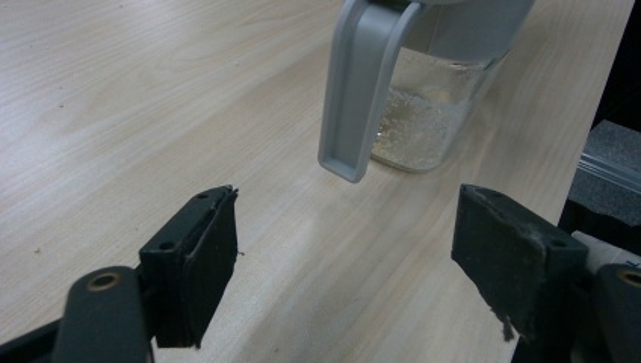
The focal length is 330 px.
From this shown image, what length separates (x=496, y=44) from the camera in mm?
125

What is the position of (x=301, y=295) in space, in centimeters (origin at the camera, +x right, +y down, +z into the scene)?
(-0.8, 4.7, 13.6)

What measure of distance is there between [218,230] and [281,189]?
86mm

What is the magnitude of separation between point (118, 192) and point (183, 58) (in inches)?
4.78

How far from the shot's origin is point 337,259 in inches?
5.77

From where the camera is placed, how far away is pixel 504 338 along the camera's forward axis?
0.128 meters

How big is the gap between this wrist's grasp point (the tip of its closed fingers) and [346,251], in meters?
0.043

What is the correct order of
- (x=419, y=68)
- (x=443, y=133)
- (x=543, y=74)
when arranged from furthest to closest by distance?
(x=543, y=74) > (x=443, y=133) > (x=419, y=68)

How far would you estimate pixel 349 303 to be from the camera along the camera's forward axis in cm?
13.5

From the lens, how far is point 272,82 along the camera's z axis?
0.740 ft

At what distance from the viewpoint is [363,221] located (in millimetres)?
160

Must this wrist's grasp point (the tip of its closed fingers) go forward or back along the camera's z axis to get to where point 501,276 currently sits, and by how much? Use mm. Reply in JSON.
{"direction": "back", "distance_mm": 35}

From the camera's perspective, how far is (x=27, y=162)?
6.74 inches

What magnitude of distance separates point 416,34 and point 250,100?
12.2 cm

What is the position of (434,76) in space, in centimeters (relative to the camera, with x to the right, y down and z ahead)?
(4.7, -4.3, 13.4)

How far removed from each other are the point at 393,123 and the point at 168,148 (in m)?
0.123

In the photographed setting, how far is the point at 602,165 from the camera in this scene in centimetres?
103.1

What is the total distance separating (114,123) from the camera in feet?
0.633

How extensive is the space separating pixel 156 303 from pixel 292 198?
103 mm

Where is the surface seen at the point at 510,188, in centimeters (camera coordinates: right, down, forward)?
(10.3, 0.4, 17.7)

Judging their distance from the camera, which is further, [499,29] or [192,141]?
[192,141]

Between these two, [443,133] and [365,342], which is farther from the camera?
[443,133]

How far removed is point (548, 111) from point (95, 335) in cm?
26.5

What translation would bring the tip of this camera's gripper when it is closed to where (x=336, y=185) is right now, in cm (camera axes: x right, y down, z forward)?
(-0.1, -0.6, 5.9)

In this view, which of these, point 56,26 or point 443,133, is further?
point 56,26

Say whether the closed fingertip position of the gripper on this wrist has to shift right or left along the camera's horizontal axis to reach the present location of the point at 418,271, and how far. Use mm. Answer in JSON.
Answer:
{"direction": "right", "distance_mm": 33}

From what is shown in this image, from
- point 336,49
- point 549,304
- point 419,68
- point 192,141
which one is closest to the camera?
point 549,304
